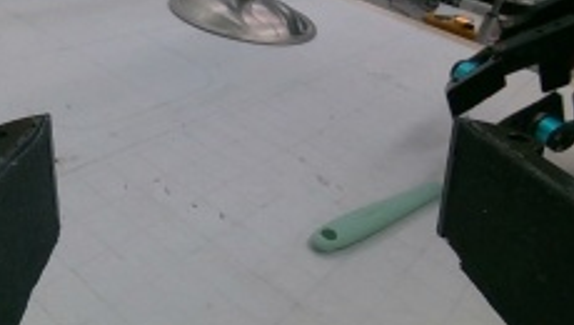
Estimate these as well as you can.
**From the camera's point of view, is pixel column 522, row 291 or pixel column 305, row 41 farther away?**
pixel column 305, row 41

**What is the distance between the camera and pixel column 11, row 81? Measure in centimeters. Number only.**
31.7

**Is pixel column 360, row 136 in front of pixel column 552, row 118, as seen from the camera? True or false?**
false

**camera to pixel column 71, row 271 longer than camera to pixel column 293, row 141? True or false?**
false

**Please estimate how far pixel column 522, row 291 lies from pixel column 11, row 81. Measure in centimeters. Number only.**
31.7

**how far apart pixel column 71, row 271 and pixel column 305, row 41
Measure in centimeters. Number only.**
35.2

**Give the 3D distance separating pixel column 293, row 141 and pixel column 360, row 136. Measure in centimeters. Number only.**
5.3

